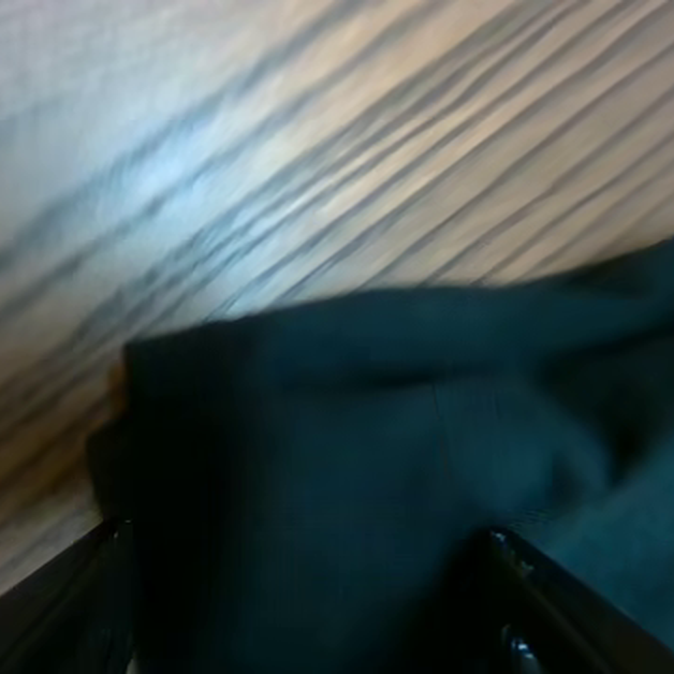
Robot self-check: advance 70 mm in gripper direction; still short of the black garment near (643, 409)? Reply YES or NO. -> NO
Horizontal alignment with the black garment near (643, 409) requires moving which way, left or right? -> I'd say right.
